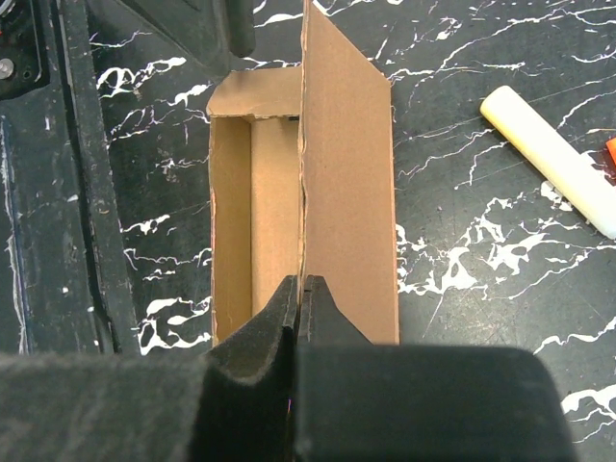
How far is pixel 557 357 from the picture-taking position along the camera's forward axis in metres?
0.251

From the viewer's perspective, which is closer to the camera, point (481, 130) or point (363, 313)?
point (363, 313)

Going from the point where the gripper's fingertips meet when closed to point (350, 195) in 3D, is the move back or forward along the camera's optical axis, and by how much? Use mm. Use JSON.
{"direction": "forward", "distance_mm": 53}

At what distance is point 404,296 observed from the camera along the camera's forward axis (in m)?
0.279

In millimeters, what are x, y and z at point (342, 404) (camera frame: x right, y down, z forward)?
(3, 13, 31)

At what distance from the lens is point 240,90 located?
23.6 centimetres

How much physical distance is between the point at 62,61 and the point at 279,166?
26.4 cm

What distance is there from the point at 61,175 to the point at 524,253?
37.3cm

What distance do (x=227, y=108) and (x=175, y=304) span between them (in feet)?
0.527

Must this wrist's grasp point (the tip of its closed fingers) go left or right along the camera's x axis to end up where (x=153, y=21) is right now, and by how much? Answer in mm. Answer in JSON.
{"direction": "left", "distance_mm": 73}

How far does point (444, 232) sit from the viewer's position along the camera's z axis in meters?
0.279

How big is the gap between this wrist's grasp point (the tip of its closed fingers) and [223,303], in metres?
0.120

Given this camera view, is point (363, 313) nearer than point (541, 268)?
Yes

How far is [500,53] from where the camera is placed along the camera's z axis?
28.6cm

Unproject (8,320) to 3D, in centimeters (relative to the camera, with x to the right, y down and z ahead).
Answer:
(-25.0, 7.5, 35.5)

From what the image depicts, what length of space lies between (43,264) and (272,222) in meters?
0.223

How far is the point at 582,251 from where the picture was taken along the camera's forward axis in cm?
25.6

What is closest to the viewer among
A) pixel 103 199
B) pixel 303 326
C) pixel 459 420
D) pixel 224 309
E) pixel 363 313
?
pixel 459 420

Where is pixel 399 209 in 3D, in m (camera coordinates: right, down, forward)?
(0.064, -0.015, 0.289)

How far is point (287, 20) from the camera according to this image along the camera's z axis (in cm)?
33.2

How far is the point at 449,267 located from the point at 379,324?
0.075 meters

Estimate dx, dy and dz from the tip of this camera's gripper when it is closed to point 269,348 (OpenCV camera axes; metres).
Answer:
(-0.006, 0.003, -0.069)

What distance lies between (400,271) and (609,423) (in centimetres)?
15.3

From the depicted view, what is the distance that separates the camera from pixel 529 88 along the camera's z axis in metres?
0.278

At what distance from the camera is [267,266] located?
0.875ft

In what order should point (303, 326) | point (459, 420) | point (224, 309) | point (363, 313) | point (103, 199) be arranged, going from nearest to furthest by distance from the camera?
point (459, 420) → point (303, 326) → point (363, 313) → point (224, 309) → point (103, 199)

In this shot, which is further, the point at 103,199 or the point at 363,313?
the point at 103,199
